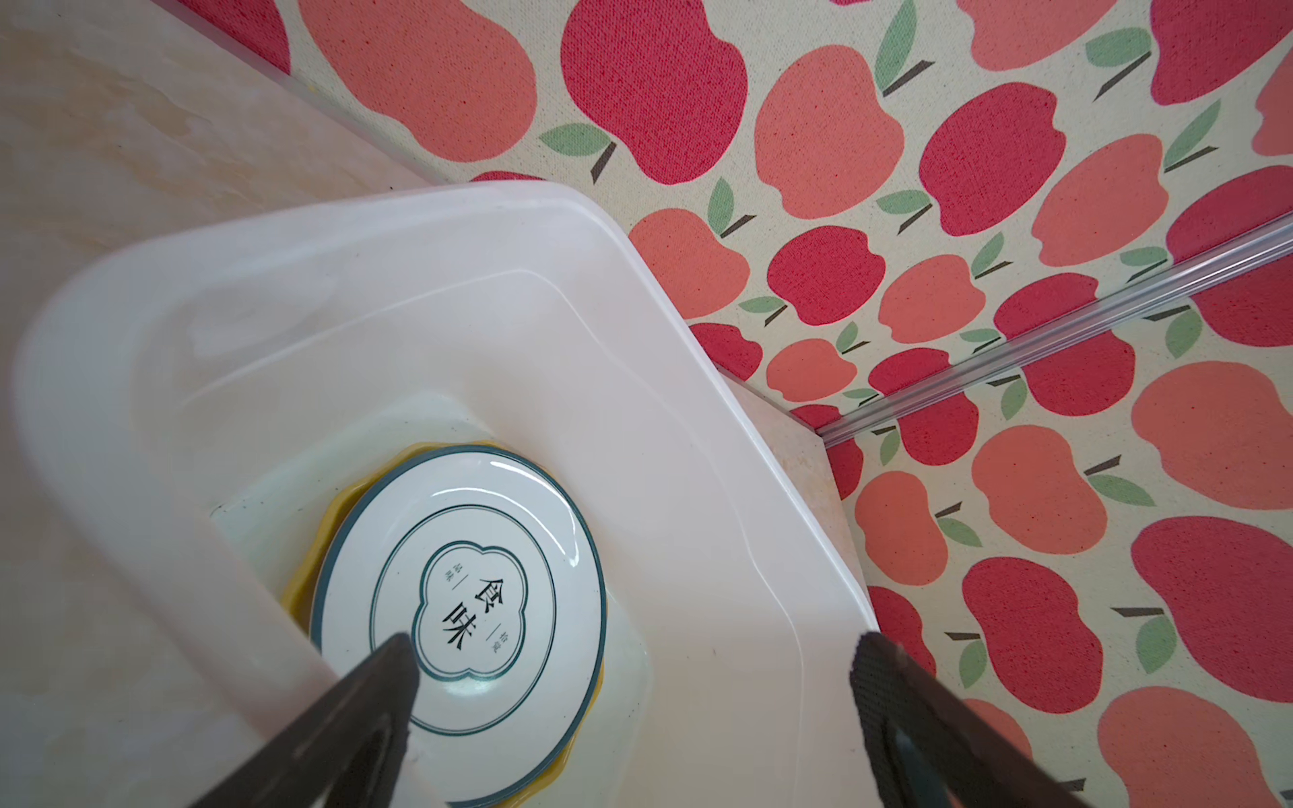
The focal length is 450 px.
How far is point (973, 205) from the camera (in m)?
0.554
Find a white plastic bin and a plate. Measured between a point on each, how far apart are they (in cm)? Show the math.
White plastic bin: at (505, 264), depth ≈ 23.7 cm
Plate: at (460, 559), depth ≈ 27.0 cm
Offset in the image plane ≈ 16.0 cm
Depth offset = 27.0 - 23.7 = 3.3 cm
Total distance = √(offset in the image plane² + depth offset²) = √(16.0² + 3.3²) = 16.3 cm
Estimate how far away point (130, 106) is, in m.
0.269
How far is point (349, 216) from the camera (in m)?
0.136
